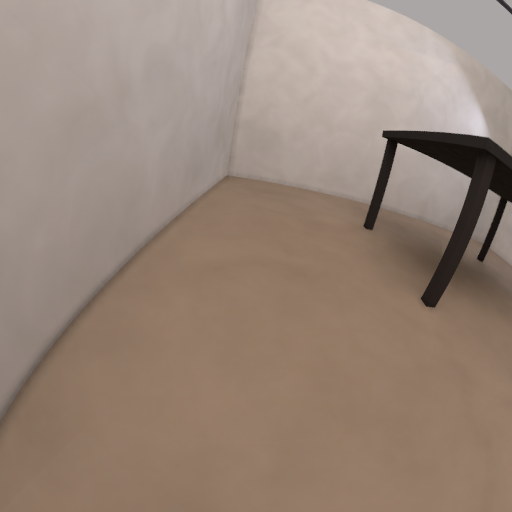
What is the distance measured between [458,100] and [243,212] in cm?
309.9

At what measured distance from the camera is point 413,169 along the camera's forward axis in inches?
88.90

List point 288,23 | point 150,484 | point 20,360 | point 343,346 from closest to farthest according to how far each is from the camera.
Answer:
point 150,484 → point 20,360 → point 343,346 → point 288,23

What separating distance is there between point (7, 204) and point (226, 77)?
180.8 centimetres

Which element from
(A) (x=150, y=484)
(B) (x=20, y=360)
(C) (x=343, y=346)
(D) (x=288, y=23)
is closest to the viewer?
(A) (x=150, y=484)

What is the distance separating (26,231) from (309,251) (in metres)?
1.079

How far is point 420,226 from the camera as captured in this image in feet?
7.199

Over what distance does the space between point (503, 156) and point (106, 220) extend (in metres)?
1.417

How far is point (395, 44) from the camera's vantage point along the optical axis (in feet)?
5.137

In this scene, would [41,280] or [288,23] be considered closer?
[41,280]

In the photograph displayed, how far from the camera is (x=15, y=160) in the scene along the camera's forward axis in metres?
0.249

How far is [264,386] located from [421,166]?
2.966 m

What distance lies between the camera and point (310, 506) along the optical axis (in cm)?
23.7

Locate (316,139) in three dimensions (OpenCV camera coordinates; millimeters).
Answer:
(643, -1239, 2258)

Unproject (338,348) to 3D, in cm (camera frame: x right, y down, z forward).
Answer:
(23.0, 25.8, 60.1)

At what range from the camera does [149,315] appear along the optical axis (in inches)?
23.58

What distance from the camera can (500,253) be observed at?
7.048 ft

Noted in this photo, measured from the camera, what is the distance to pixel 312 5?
147.5 cm

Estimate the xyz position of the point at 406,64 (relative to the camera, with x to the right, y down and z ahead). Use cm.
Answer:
(170.3, -216.7, 166.6)

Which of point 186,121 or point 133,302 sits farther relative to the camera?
point 186,121

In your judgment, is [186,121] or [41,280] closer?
[41,280]

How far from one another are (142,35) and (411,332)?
133.9 centimetres

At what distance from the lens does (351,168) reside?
7.754 feet
